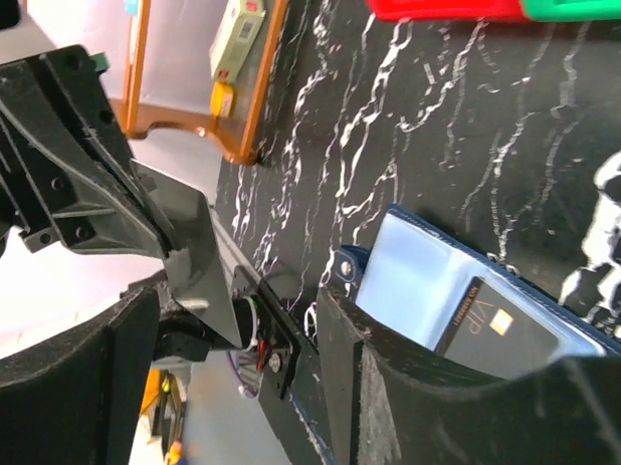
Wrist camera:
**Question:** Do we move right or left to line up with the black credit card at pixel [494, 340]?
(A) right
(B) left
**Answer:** A

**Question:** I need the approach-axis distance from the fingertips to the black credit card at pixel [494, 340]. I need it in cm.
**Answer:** 1.7 cm.

